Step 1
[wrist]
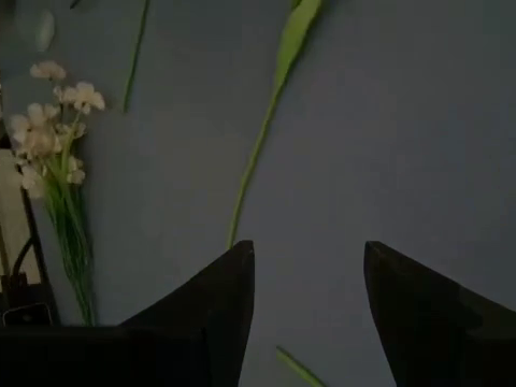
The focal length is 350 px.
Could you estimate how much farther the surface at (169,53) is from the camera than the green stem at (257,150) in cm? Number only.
5.5

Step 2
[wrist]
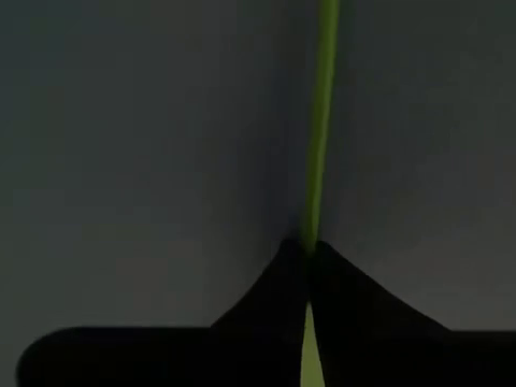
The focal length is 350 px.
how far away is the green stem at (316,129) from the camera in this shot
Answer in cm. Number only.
9.1

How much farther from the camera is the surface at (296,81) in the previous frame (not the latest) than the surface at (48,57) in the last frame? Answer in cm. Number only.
17.3

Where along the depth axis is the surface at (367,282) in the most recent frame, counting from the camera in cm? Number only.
7.5

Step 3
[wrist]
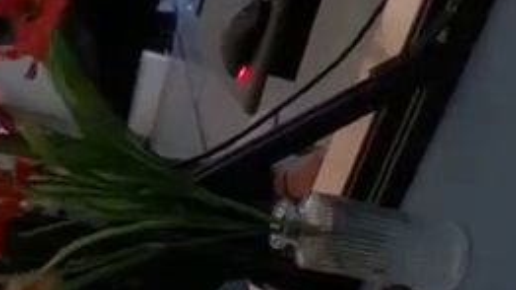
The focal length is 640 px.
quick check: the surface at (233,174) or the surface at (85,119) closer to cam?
surface at (85,119)

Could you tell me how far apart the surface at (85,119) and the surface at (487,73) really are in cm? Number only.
28.4

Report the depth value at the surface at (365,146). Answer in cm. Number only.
57.9

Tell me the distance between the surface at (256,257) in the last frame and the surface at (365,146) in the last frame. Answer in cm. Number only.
14.0

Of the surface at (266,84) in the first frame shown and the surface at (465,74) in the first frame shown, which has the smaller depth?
surface at (465,74) in the first frame shown

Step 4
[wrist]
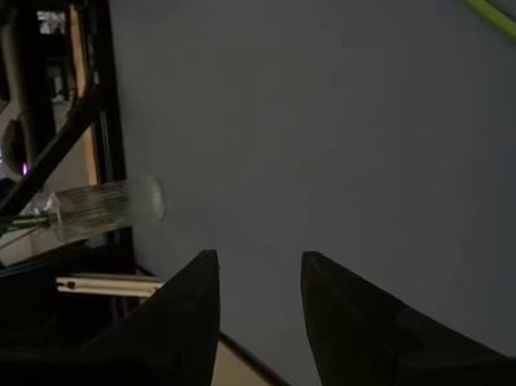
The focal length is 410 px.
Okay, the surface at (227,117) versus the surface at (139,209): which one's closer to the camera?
surface at (227,117)

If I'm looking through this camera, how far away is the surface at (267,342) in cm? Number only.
33.7

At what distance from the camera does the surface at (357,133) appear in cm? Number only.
22.9

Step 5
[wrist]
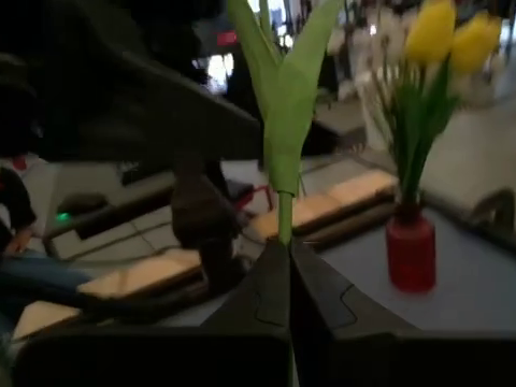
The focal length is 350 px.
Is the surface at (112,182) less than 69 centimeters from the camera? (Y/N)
N

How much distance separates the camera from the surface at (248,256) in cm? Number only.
56.7

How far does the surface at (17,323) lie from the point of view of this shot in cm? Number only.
58.2

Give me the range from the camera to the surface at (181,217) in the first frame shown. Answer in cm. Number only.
31.5

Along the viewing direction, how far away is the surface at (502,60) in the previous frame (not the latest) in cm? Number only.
16.8

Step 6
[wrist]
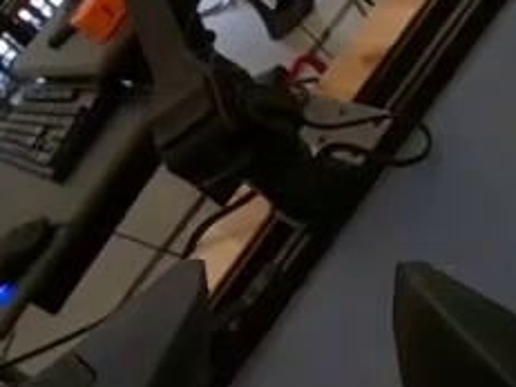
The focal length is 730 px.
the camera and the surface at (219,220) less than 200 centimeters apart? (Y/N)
Y

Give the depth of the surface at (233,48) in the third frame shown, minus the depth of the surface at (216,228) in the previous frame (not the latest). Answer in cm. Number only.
39.5

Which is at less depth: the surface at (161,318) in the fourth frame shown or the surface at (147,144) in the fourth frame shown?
surface at (161,318) in the fourth frame shown

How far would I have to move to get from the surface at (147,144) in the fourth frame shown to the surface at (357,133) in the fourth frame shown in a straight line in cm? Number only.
29.0

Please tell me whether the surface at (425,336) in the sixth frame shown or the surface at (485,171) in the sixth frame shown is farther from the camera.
surface at (485,171) in the sixth frame shown

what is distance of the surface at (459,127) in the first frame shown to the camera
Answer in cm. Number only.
20.2

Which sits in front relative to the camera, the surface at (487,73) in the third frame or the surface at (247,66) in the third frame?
surface at (487,73) in the third frame

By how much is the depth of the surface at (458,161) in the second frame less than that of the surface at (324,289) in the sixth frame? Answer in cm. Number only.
44.7

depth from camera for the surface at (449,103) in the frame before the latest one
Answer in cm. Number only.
31.9

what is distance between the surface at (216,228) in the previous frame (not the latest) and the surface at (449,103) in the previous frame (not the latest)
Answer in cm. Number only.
31.8

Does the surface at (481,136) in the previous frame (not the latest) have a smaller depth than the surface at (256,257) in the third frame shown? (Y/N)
N

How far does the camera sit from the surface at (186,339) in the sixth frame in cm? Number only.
8.2

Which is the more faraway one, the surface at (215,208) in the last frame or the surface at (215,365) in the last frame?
surface at (215,208) in the last frame

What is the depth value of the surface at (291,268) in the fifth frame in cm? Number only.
8.8

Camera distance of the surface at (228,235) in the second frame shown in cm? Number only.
10.6

